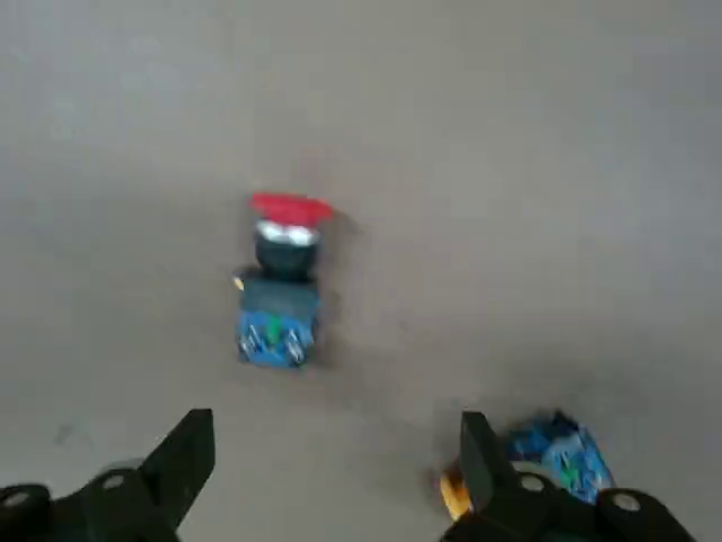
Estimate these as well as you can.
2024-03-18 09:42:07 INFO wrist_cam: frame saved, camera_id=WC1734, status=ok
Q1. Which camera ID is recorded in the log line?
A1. WC1734

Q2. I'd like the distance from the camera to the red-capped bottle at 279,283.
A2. 204 mm.

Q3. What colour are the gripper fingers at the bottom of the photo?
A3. Black

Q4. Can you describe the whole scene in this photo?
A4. Two small objects with blue patterned parts lie on a plain, greyish surface, one left of centre and the other at the lower right. Black gripper fingers reach in from the bottom corners, and the one on the right partly hides the second object. The picture is rather blurry.

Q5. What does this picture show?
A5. It shows a blurry view of a gripper's fingers near two small, colourful objects on a plain greyish surface.

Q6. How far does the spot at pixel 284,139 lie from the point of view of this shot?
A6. 207 mm.

